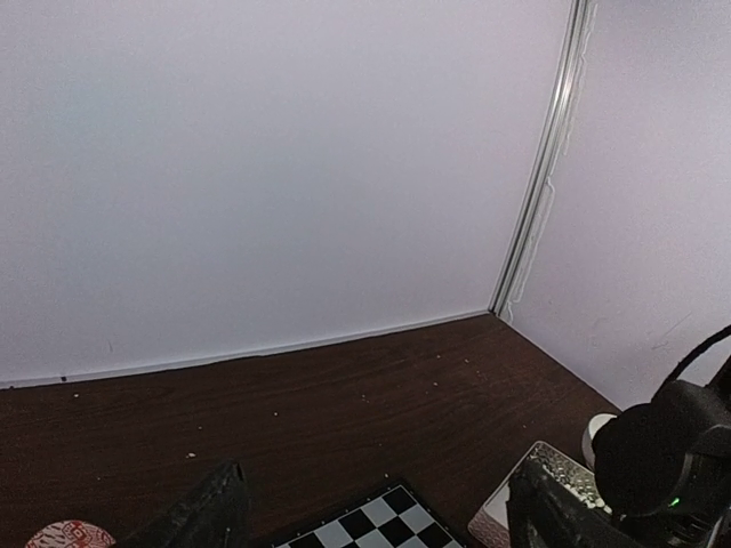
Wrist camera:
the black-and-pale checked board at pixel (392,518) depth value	38.1 cm
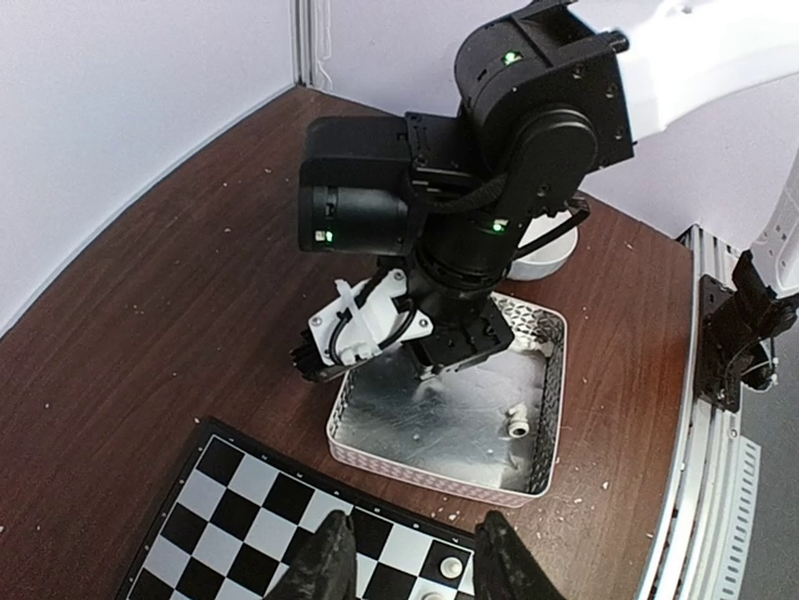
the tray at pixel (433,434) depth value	34.3 cm
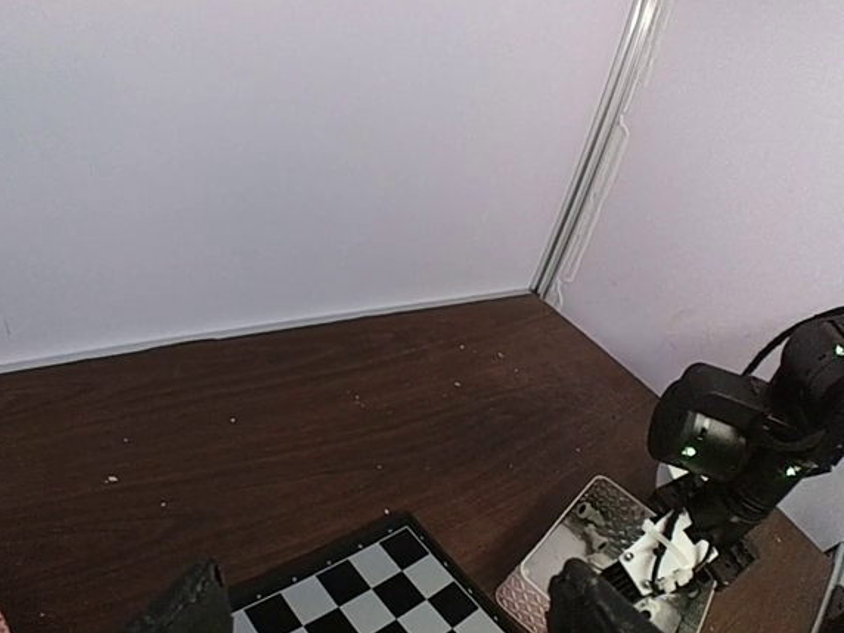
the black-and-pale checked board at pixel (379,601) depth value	34.1 cm
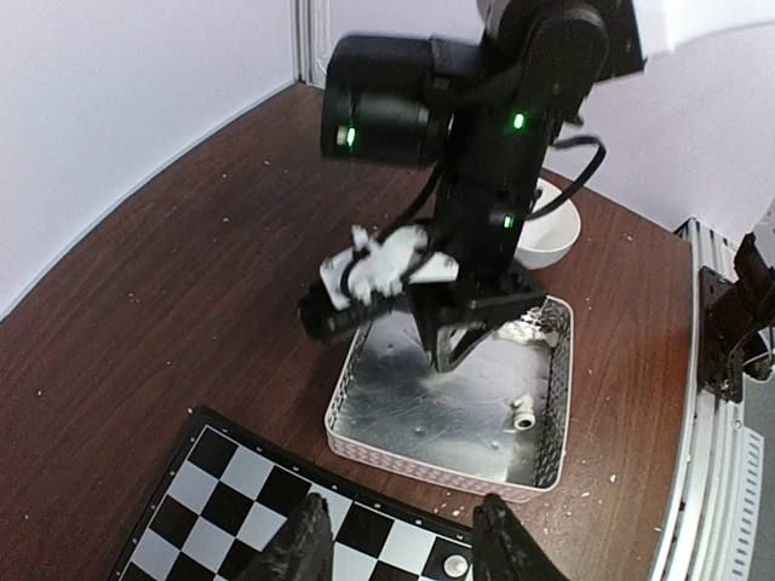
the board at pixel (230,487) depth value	26.0 cm
